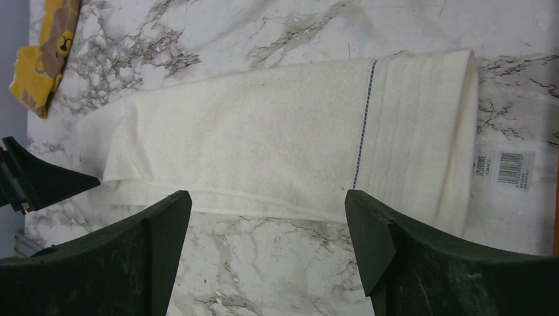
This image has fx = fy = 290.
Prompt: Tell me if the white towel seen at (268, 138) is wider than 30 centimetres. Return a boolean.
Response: False

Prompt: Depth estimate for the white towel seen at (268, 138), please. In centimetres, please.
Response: 31.6 centimetres.

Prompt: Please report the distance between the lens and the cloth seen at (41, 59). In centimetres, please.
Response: 55.5 centimetres.

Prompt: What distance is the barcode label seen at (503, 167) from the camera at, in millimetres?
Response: 211 millimetres.

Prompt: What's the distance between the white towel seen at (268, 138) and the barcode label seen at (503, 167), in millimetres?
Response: 211 millimetres.

